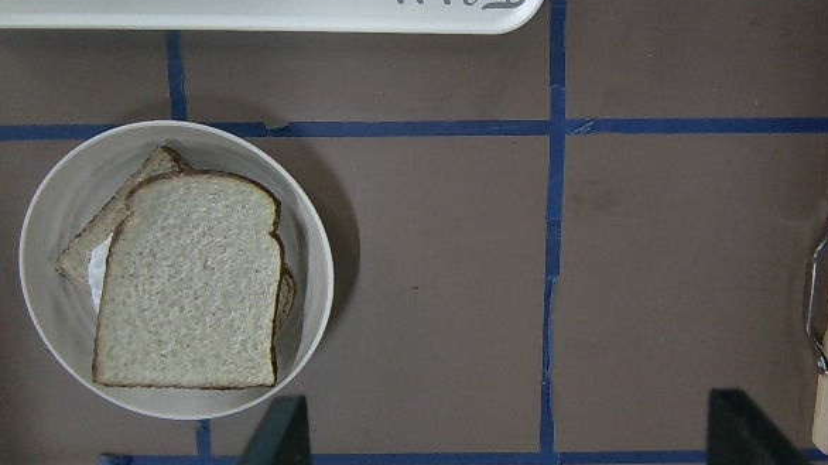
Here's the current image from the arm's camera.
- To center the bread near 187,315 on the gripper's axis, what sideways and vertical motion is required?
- Left by 0.177 m; down by 0.053 m.
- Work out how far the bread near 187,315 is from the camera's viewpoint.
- 0.400 m.
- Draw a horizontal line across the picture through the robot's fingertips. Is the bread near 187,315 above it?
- Yes.
